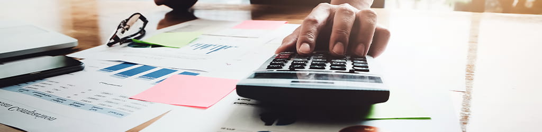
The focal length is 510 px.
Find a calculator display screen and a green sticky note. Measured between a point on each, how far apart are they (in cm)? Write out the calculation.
Calculator display screen: at (316, 77), depth ≈ 46.8 cm
Green sticky note: at (171, 39), depth ≈ 81.0 cm
Offset across the image ≈ 20.8 cm
Depth offset = 81.0 - 46.8 = 34.2 cm
Straight-line distance = √(offset across the image² + depth offset²) = √(20.8² + 34.2²) = 40.0 cm
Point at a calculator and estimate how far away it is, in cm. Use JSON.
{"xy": [315, 81], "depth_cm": 45.5}
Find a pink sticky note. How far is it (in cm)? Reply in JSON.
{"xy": [188, 91], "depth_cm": 52.3}
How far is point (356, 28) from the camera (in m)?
0.66
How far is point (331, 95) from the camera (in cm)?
43.3
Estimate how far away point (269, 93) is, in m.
0.45
